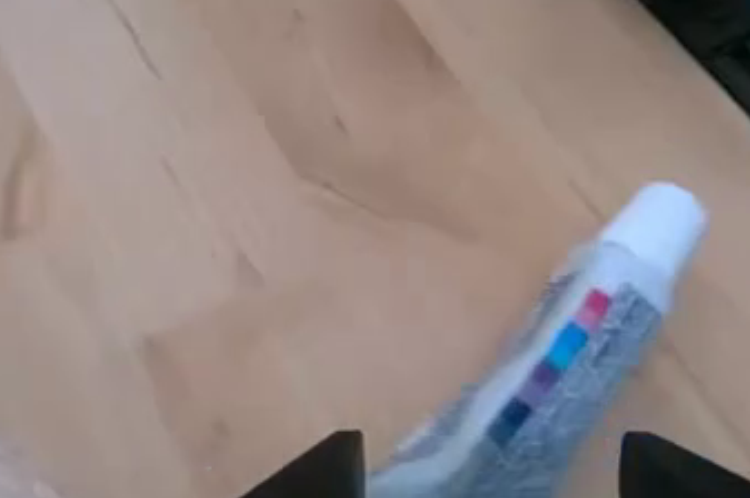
Input: How far must I push the gripper forward so the fingertips line up with the small white toothpaste tube at (x=461, y=490) (centimetres)?
Output: 0.6 centimetres
Input: Which way, and how far, should the hand shift sideways to be centered on the small white toothpaste tube at (x=461, y=490) (centimetres)?
Output: Left 0.5 centimetres
Input: To aim straight at the small white toothpaste tube at (x=461, y=490), how far up or down in the gripper's frame should the gripper travel (centimetres)?
Output: Down 0.7 centimetres
